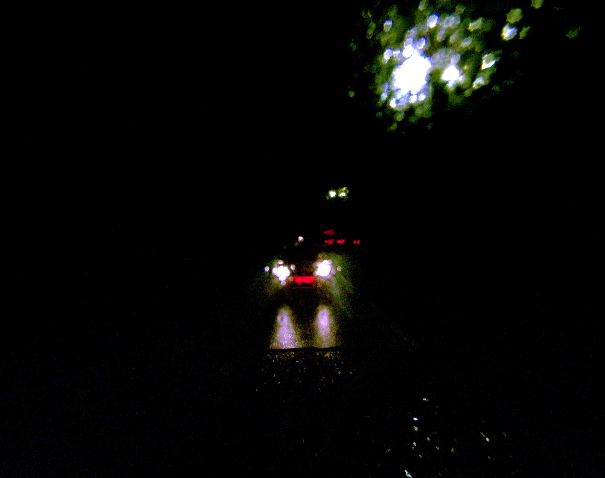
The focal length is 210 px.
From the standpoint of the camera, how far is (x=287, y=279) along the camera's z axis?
6117 mm

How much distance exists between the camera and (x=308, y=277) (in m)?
5.89

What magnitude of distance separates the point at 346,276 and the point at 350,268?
2281mm

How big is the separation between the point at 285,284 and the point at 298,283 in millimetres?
368

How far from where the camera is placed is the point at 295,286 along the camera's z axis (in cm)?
582

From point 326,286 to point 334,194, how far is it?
36464mm

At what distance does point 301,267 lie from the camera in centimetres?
600

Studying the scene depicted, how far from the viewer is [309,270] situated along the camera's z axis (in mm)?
6037

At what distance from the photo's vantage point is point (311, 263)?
19.5ft

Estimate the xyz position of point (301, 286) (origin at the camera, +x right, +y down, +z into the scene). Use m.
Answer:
(-0.06, 1.23, 5.84)

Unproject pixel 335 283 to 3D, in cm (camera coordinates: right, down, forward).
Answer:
(120, 159, 792)

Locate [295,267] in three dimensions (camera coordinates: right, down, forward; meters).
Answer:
(-0.25, 0.78, 6.33)

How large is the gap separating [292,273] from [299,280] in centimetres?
31

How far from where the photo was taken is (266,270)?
40.1 ft

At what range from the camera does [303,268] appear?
5.93m

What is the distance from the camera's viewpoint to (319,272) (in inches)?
244
